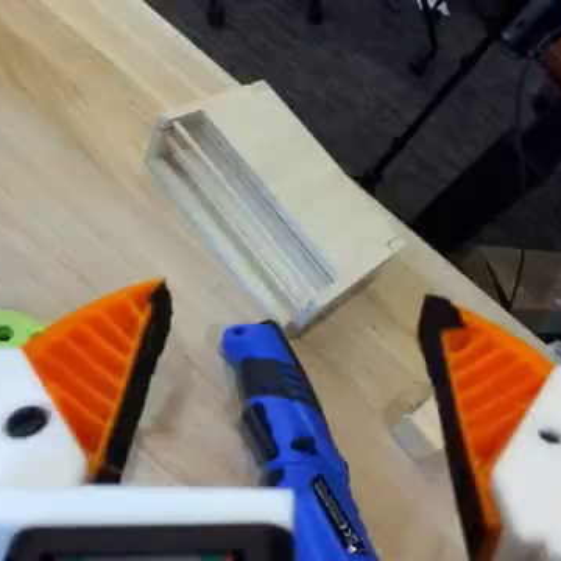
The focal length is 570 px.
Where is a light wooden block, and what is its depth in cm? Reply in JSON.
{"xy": [295, 226], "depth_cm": 41.4}
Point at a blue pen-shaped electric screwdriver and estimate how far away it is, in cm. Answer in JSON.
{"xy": [284, 423], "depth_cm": 35.2}
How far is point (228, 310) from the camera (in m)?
0.417
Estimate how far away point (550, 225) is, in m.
2.227
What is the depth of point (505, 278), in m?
1.760
